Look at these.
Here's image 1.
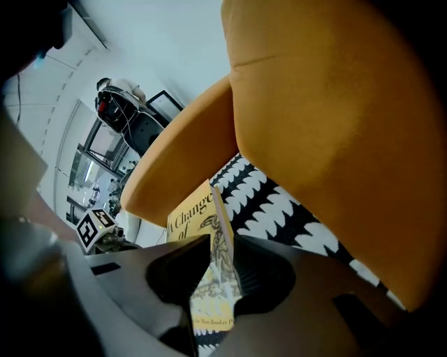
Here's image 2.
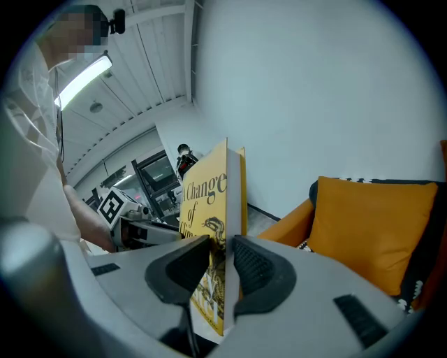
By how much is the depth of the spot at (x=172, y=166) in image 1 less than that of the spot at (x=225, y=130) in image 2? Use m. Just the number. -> 1.165
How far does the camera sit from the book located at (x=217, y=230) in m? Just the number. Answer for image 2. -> 0.103
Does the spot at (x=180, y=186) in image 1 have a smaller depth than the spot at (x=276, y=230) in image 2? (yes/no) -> yes
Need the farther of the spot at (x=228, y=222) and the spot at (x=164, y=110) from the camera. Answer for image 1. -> spot at (x=164, y=110)
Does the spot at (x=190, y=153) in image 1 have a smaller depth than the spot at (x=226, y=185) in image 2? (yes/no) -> no
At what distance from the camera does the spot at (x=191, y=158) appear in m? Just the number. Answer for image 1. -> 0.261
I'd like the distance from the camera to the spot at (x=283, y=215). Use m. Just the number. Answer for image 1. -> 0.123
